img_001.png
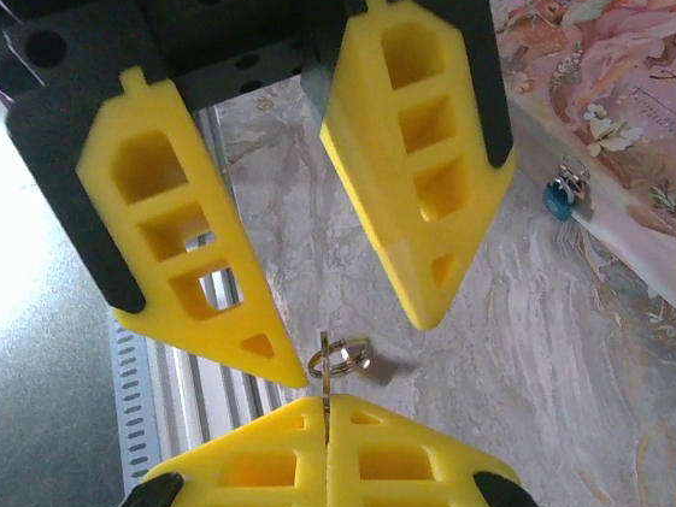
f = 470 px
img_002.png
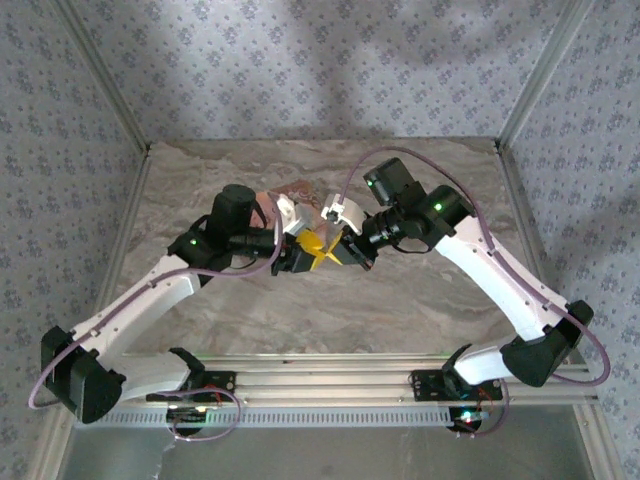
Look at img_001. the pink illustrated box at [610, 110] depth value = 30 centimetres
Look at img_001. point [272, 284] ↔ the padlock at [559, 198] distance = 24 centimetres
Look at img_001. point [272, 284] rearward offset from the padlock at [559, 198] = 8 centimetres
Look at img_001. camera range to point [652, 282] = 33 centimetres
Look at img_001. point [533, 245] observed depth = 37 centimetres
